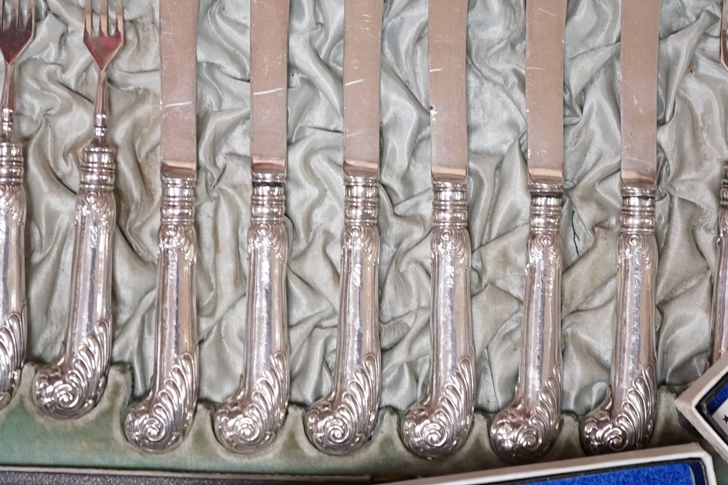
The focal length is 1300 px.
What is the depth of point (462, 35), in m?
0.498
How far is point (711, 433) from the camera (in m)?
0.467
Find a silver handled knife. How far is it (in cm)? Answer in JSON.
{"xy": [544, 201], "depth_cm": 49.5}
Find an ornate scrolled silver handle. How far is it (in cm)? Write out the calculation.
Location: (541, 339)
Opposite edges: (526, 462), (552, 185)
Size in the image = sqrt((552 - 526)**2 + (462 - 185)**2) = 278 px
Actual size ~ 10.5 cm
Depth = focal length * actual size / size in the image = 1300 * 10.5 / 278 = 49.1 cm
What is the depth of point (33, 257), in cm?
50.4
